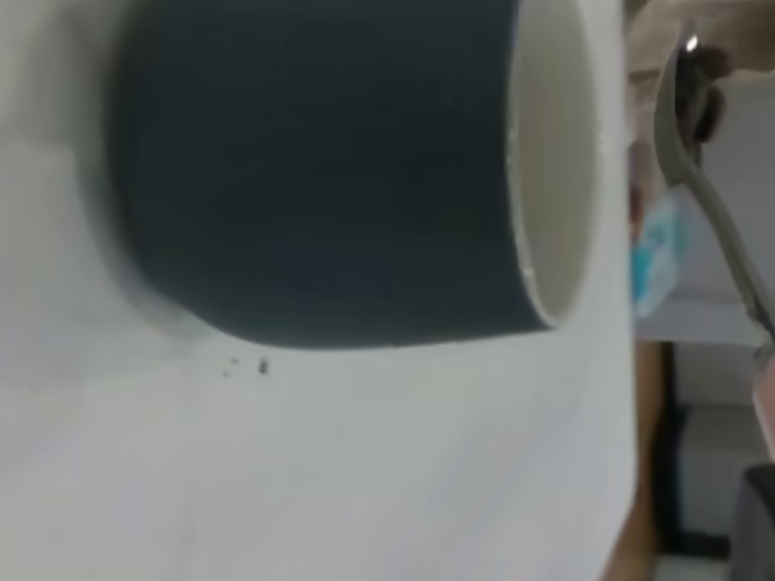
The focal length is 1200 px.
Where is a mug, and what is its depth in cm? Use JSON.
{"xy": [351, 116], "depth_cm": 22.5}
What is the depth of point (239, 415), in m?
0.312
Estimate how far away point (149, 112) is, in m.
0.246
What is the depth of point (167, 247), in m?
0.252
